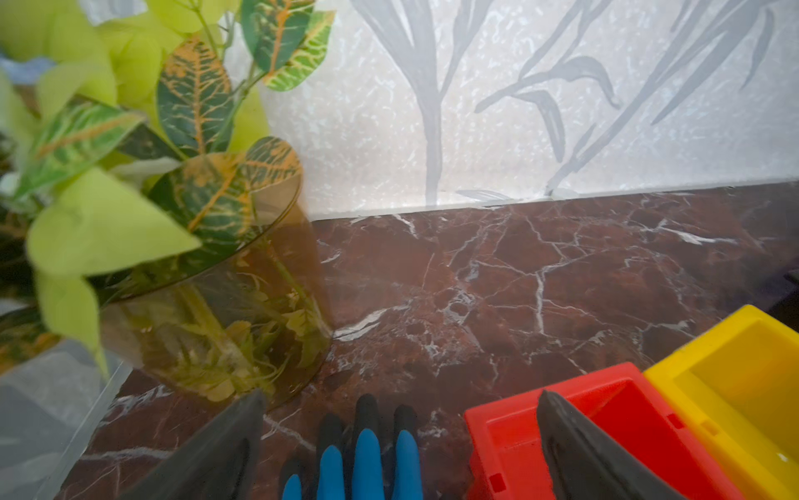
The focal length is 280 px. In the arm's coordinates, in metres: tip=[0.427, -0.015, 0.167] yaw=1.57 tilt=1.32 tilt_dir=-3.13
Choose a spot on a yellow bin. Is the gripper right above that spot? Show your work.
Yellow bin: pixel (728, 381)
Spot straight below the gripper: (406, 493)
Error right in the picture ≈ 0.227 m
Error up in the picture ≈ 0.051 m
Picture right, in the arm's axes = (cos(yaw), sin(yaw)) = (cos(1.57), sin(1.57)) = (0.001, 1.000)
Picture up, in the arm's axes = (-sin(yaw), cos(yaw)) = (-1.000, 0.001)
Move = error right * picture right + error up * picture up = 0.227 * (0.001, 1.000) + 0.051 * (-1.000, 0.001) = (-0.051, 0.227) m
New position = tip + move = (0.427, -0.015) + (-0.051, 0.227) = (0.376, 0.212) m
Distance to move = sqrt((-0.051)^2 + 0.227^2) = 0.233 m
Lined up (within 0.02 m)? 0.233 >= 0.02, so no
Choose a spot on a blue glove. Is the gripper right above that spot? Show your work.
Blue glove: pixel (367, 466)
Spot straight below the gripper: (406, 493)
Error right in the picture ≈ -0.027 m
Error up in the picture ≈ 0.014 m
Picture right, in the arm's axes = (cos(yaw), sin(yaw)) = (cos(1.57), sin(1.57)) = (0.001, 1.000)
Picture up, in the arm's axes = (-sin(yaw), cos(yaw)) = (-1.000, 0.001)
Move = error right * picture right + error up * picture up = -0.027 * (0.001, 1.000) + 0.014 * (-1.000, 0.001) = (-0.014, -0.027) m
New position = tip + move = (0.427, -0.015) + (-0.014, -0.027) = (0.413, -0.042) m
Distance to move = sqrt((-0.014)^2 + (-0.027)^2) = 0.030 m
Lined up (within 0.02 m)? 0.030 >= 0.02, so no
